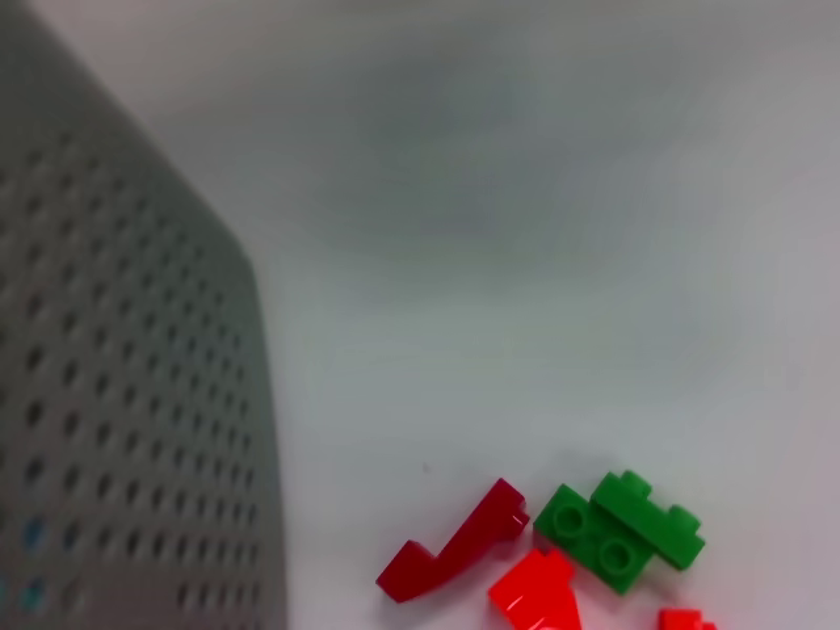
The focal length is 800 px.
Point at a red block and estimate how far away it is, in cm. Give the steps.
Position in the image: (415, 571)
Edge pixels: (386, 591), (522, 498)
Span in pixels = √((522 - 386)² + (591 - 498)²) = 165 px
Actual span ≈ 4.8 cm
Depth = focal length × actual span / span in pixels = 800 × 4.8 / 165 = 23.3 cm
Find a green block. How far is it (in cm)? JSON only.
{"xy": [670, 532], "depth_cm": 22.1}
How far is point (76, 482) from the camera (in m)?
0.15
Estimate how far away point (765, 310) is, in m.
0.25
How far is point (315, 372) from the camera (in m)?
0.27
